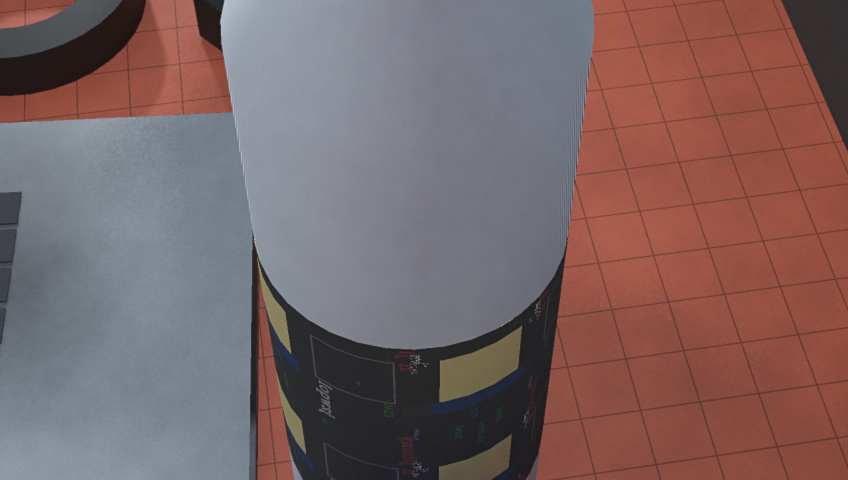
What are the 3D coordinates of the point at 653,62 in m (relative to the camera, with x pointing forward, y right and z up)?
(0.645, 0.104, 0.080)

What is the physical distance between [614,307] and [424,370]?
20.0 centimetres

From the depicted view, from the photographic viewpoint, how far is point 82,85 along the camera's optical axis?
0.637 m

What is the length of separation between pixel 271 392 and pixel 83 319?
0.256 feet

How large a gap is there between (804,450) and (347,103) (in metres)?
0.292

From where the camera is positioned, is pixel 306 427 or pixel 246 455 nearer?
pixel 306 427

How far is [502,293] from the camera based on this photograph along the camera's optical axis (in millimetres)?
364

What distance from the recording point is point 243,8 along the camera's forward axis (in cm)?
32.2

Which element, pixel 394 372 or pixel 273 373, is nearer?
pixel 394 372

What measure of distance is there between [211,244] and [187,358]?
53 millimetres

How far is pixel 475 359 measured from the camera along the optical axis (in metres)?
0.383

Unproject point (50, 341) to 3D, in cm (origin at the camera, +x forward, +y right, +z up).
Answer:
(54.2, -14.2, -3.9)

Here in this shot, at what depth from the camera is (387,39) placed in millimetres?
298

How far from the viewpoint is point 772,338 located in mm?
557

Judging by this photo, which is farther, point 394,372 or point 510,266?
point 394,372

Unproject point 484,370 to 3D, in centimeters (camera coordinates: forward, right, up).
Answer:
(39.0, 1.7, -3.6)

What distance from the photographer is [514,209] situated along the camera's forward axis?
337 millimetres

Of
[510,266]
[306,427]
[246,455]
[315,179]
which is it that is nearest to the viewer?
[315,179]

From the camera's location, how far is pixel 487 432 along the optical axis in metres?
0.420

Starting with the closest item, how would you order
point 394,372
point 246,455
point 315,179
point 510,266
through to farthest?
point 315,179
point 510,266
point 394,372
point 246,455

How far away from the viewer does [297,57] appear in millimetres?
308

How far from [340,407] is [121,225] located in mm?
202
